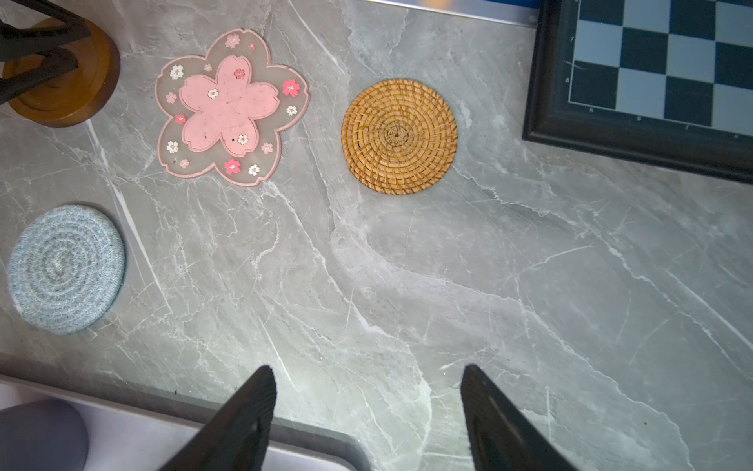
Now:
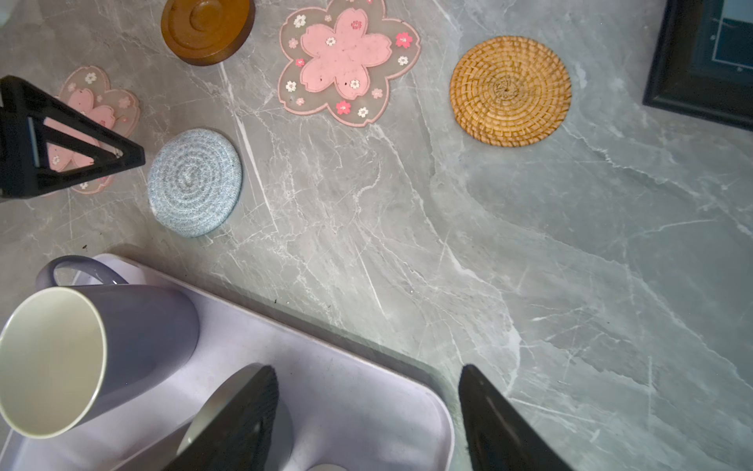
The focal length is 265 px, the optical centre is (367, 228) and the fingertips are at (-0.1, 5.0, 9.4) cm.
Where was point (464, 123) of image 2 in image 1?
[358, 174]
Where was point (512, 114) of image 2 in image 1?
[404, 160]
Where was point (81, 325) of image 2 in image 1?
out of view
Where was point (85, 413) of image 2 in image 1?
out of view
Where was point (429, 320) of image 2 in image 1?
[340, 385]
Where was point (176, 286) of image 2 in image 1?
[54, 399]
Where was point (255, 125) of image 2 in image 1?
[136, 193]
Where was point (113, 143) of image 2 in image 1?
out of view
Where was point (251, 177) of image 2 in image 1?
[136, 253]
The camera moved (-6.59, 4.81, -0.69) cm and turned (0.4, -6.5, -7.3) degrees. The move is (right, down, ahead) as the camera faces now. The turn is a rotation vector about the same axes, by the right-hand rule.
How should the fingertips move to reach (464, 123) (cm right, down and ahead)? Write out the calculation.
Match in image 1: (358, 174)
Lens distortion: small
Corrected for the turn = (358, 174) rotated by (-0.4, 6.5, 7.3) degrees = (395, 177)
Parallax in x = 395 − 464 = -69 px
Pixels from centre = 395 − 367 = 28 px
Depth = (focal length × move right − pixels from centre × move ahead) / parallax = (265 × (-6.59) − 28 × (-0.69)) / (-69) = (-1746.35 − (-19.32)) / (-69) = -1727.03 / (-69) = 25.0 cm
Right of the camera ≈ 9.2 cm
Down from the camera ≈ -9.3 cm
From the fingertips = (right, down, depth) − fingertips = (9.2, -9.3, 25.0) − (-0.1, 5.0, 9.4) = (9.3, -14.3, 15.6) cm
Between the fingers? no
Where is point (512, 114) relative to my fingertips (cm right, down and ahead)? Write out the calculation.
Match in image 1: (404, 160)
Lens distortion: small
Corrected for the turn = (404, 160) rotated by (-0.4, 6.5, 7.3) degrees = (444, 168)
Parallax in x = 444 − 512 = -68 px
Pixels from centre = 444 − 367 = 77 px
Depth = (focal length × move right − pixels from centre × move ahead) / parallax = (265 × (-6.59) − 77 × (-0.69)) / (-68) = (-1746.35 − (-53.13)) / (-68) = -1693.22 / (-68) = 24.9 cm
Right of the camera ≈ 13.6 cm
Down from the camera ≈ -10.0 cm
From the fingertips = (right, down, depth) − fingertips = (13.6, -10.0, 24.9) − (-0.1, 5.0, 9.4) = (13.7, -15.0, 15.5) cm
Between the fingers? no
